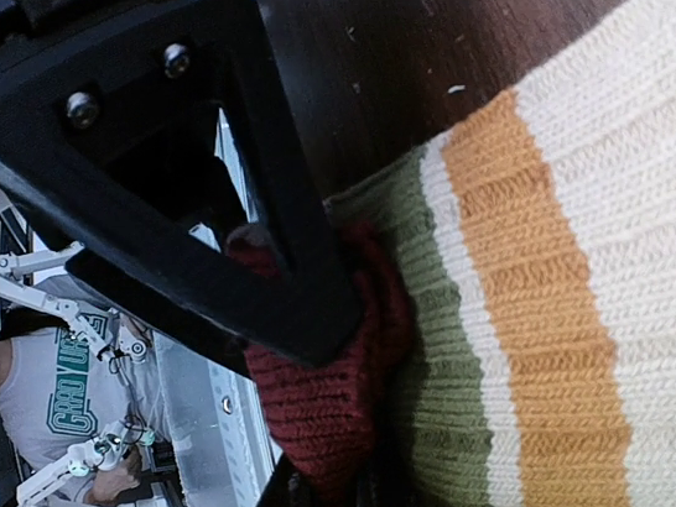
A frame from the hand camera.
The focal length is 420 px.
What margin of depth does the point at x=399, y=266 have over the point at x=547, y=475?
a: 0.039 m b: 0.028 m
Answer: b
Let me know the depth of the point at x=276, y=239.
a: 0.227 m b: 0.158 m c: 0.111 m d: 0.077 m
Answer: d
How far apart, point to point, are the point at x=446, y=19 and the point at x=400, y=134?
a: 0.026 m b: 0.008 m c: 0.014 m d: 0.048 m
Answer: a
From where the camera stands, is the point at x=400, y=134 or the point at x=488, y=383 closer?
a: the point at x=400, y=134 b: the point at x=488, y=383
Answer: b
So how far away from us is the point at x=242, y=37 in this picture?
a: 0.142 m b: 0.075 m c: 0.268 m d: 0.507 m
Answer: b
